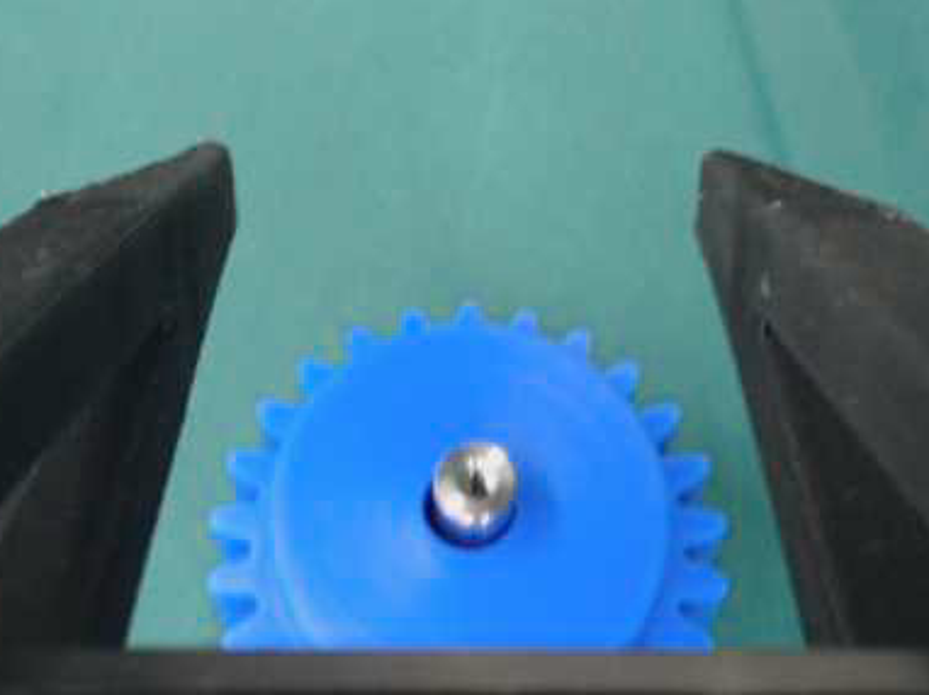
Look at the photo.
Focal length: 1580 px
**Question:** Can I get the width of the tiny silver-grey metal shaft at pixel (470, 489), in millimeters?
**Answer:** I'd say 12 millimeters.

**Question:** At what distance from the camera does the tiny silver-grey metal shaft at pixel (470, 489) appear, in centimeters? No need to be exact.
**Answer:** 22 centimeters, roughly.

